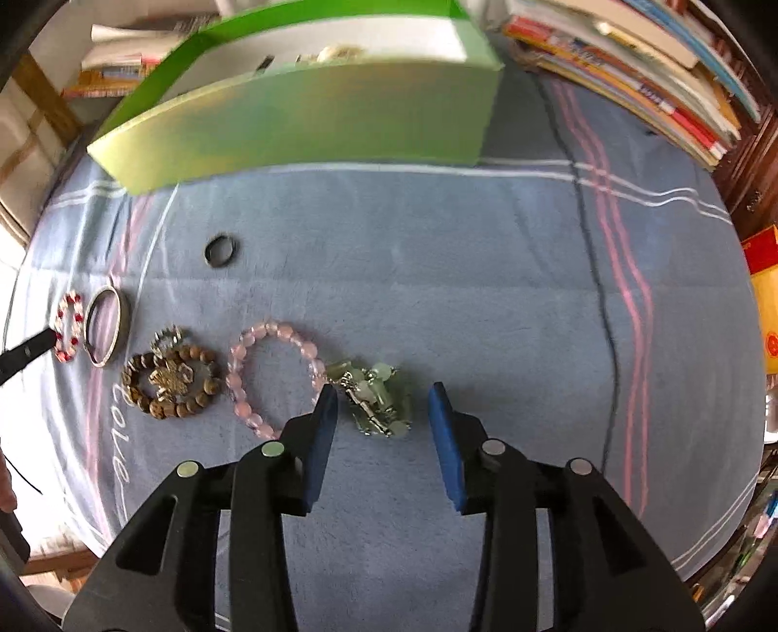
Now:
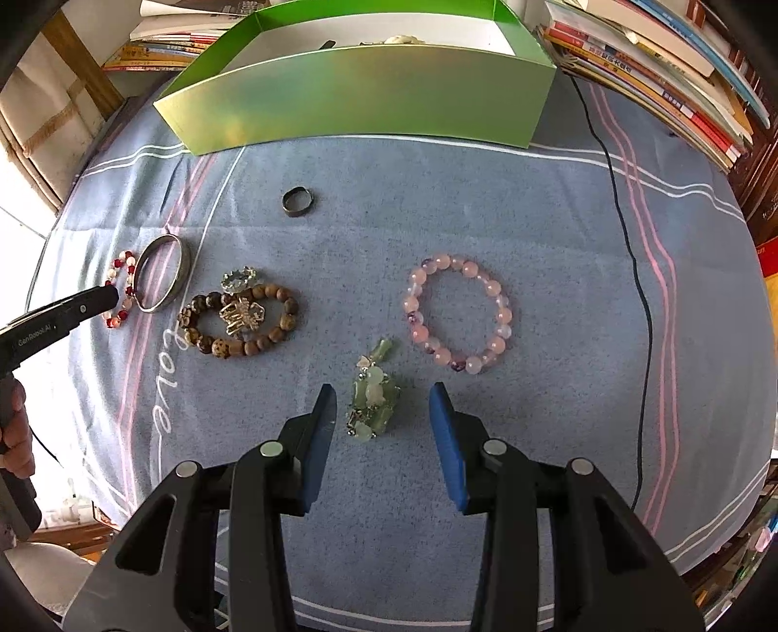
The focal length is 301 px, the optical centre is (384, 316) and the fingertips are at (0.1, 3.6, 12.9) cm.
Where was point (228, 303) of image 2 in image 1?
[158, 367]
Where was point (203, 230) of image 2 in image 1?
[139, 281]
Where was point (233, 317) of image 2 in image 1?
[162, 382]
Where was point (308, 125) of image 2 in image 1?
[238, 158]
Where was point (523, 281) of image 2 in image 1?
[459, 334]
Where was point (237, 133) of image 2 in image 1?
[171, 172]
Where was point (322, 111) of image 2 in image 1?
[252, 142]
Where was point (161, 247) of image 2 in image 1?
[106, 298]
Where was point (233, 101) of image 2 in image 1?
[167, 138]
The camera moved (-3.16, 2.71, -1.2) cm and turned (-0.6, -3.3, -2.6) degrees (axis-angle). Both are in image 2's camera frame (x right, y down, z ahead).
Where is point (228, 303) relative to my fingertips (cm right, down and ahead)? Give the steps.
In image 1: (158, 367)
Lens distortion: too large to triangulate
Depth by eye ≈ 14.6 cm
Right of the camera ≈ -8.4 cm
Down from the camera ≈ -0.7 cm
From the fingertips = (right, down, depth) - fingertips = (-8.4, -0.7, 14.6) - (0.1, 3.6, 12.9) = (-8.5, -4.3, 1.7) cm
Would closing now pinch that exact spot? no
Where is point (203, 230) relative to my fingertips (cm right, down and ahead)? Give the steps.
In image 1: (139, 281)
Lens distortion: too large to triangulate
Depth by eye ≈ 17.5 cm
Right of the camera ≈ -12.6 cm
Down from the camera ≈ -5.9 cm
From the fingertips = (right, down, depth) - fingertips = (-12.6, -5.9, 17.5) - (0.1, 3.6, 12.9) = (-12.7, -9.5, 4.6) cm
Would closing now pinch that exact spot? no
